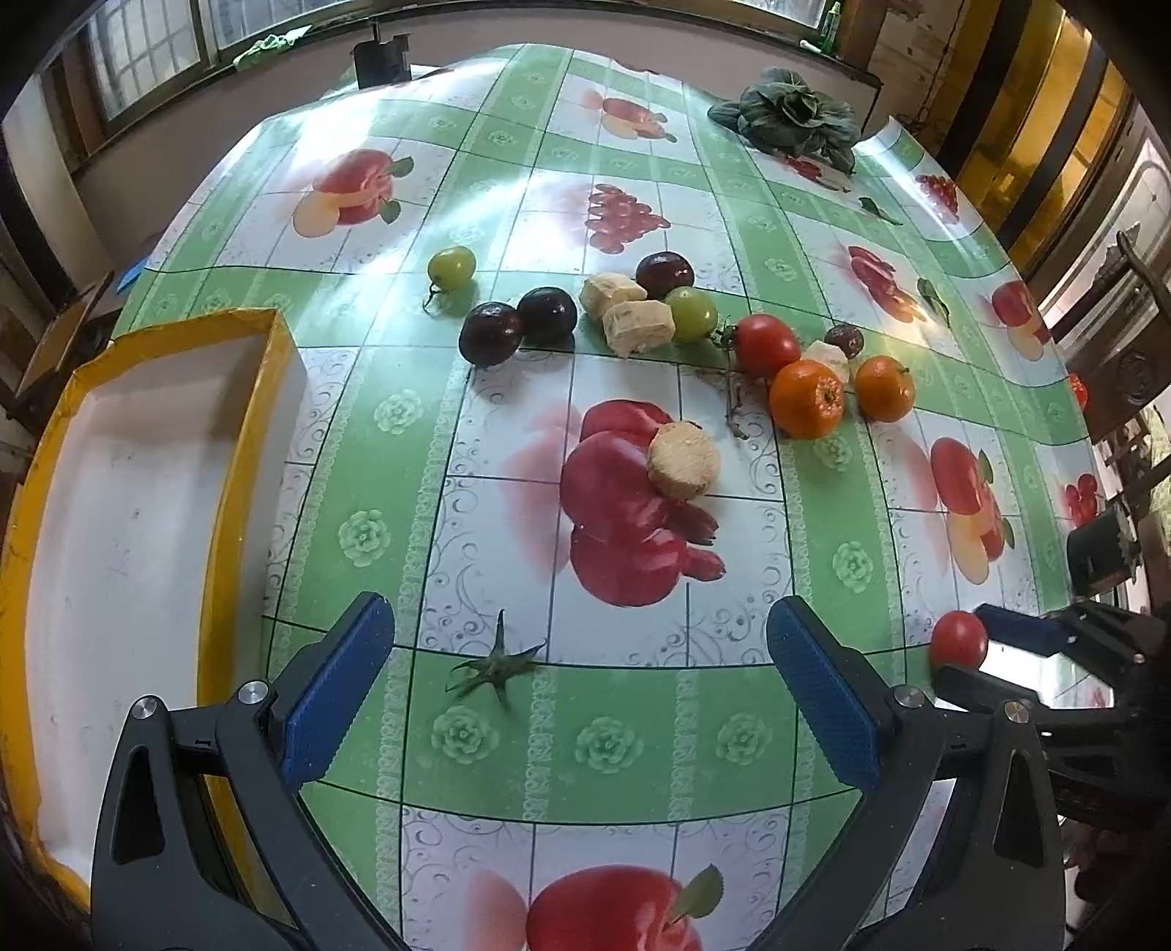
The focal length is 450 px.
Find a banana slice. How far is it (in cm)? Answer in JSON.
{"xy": [685, 461], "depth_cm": 16.9}
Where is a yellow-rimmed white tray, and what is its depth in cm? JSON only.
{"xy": [241, 438], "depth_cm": 12.8}
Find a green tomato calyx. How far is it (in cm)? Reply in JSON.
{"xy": [497, 664], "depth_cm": 14.4}
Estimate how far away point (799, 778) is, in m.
0.129
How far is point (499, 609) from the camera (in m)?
0.153
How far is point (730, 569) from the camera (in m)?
0.166
